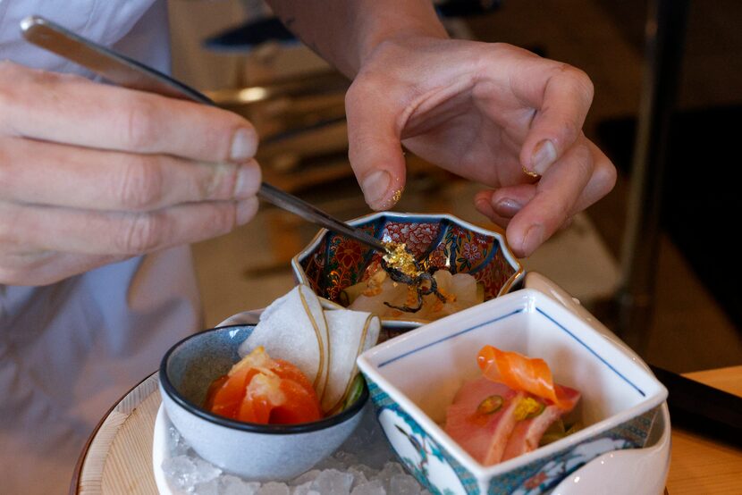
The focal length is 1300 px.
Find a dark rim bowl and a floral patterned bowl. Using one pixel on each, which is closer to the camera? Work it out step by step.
Dark rim bowl: pixel (252, 426), depth ~ 41.1 cm
Floral patterned bowl: pixel (422, 240), depth ~ 53.7 cm
Compare the depths: 41.1 < 53.7
Answer: dark rim bowl
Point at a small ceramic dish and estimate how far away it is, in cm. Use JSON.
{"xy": [526, 331], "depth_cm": 45.5}
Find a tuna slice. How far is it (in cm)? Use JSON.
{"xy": [501, 421], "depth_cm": 41.3}
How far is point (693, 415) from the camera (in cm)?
49.3
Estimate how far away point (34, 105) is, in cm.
39.7
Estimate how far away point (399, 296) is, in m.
0.518
